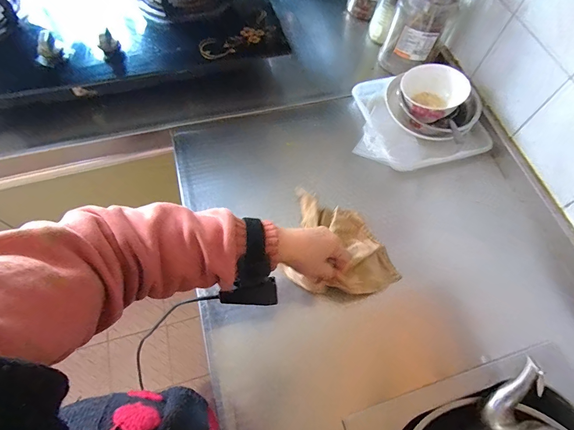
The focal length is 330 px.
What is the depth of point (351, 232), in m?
0.476
